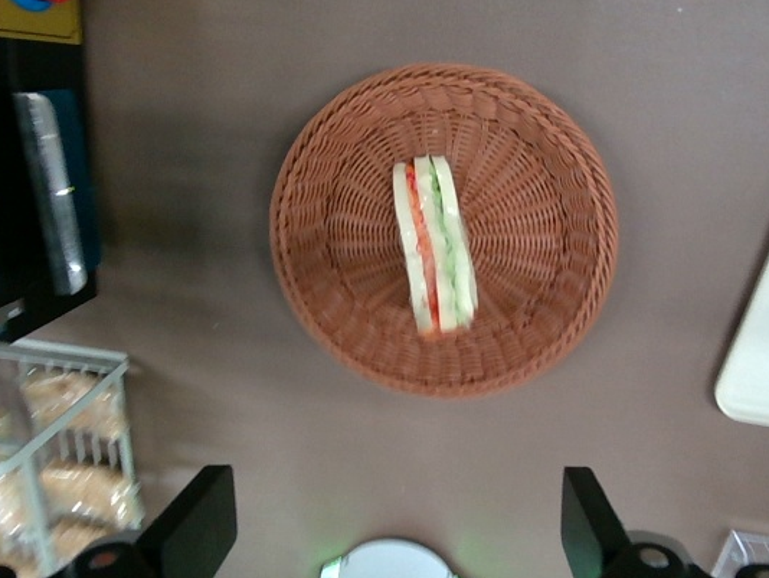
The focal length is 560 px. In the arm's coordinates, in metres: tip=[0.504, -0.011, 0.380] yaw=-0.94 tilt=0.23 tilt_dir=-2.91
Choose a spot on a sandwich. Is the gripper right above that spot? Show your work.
Sandwich: pixel (435, 245)
Where the gripper would land: (462, 216)
Gap right in the image ≈ -0.020 m
Gap up in the image ≈ -0.017 m
Image right, in the arm's axes = (cos(yaw), sin(yaw)) = (cos(-0.94), sin(-0.94)) = (0.590, -0.808)
Image up, in the arm's axes = (-sin(yaw), cos(yaw)) = (0.808, 0.590)
Move = gap right × image right + gap up × image up = -0.020 × (0.590, -0.808) + (-0.017) × (0.808, 0.590) = (-0.026, 0.006) m
Target = tip + move = (0.504, -0.011) + (-0.026, 0.006) = (0.478, -0.005) m
Length of the move = √((-0.026)² + 0.006²) = 0.027 m
Lined up (within 0.02 m)? 0.027 ≥ 0.02, so no
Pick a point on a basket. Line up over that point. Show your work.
Basket: pixel (318, 303)
Where the gripper would land: (462, 216)
Gap right in the image ≈ -0.135 m
Gap up in the image ≈ -0.090 m
Image right, in the arm's axes = (cos(yaw), sin(yaw)) = (cos(-0.94), sin(-0.94)) = (0.590, -0.808)
Image up, in the arm's axes = (-sin(yaw), cos(yaw)) = (0.808, 0.590)
Move = gap right × image right + gap up × image up = -0.135 × (0.590, -0.808) + (-0.090) × (0.808, 0.590) = (-0.152, 0.056) m
Target = tip + move = (0.504, -0.011) + (-0.152, 0.056) = (0.352, 0.045) m
Length of the move = √((-0.152)² + 0.056²) = 0.162 m
Lined up already (within 0.02 m)? 0.162 ≥ 0.02, so no
